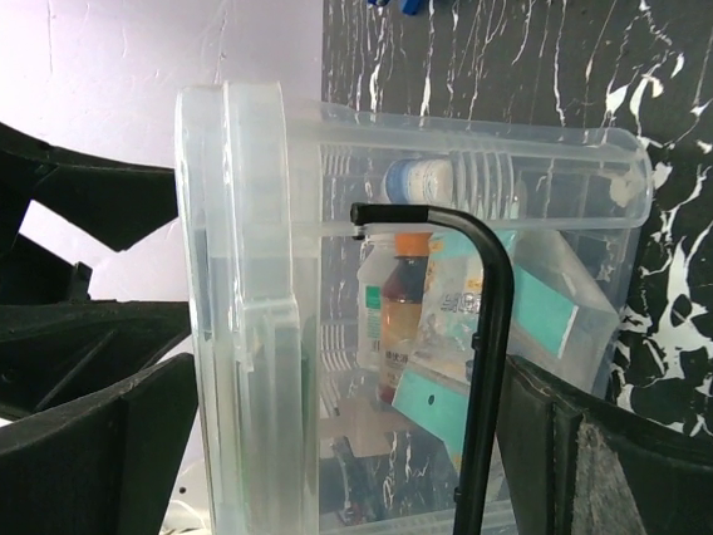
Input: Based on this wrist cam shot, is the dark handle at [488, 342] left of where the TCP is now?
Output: no
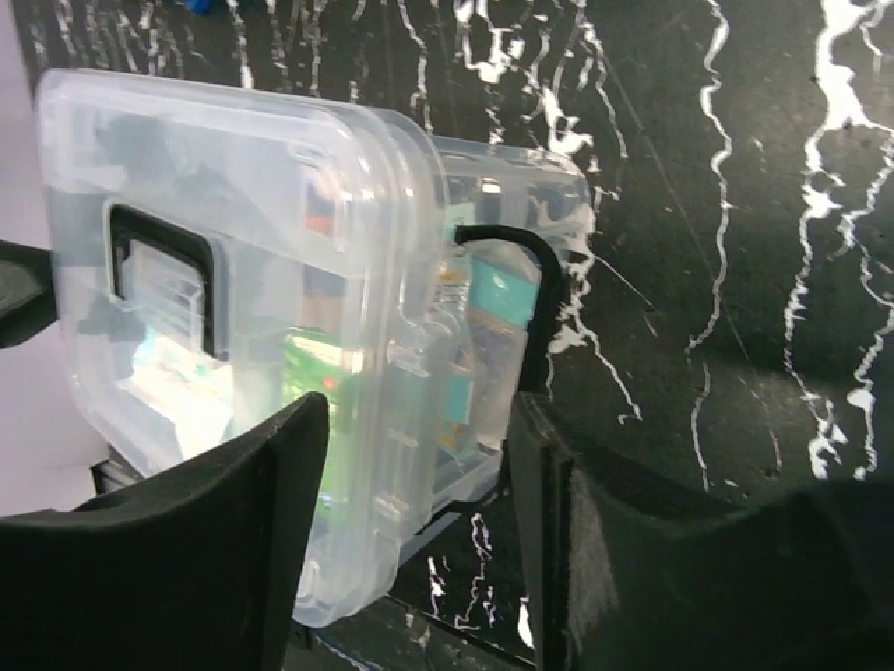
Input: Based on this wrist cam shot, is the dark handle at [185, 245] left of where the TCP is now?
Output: yes
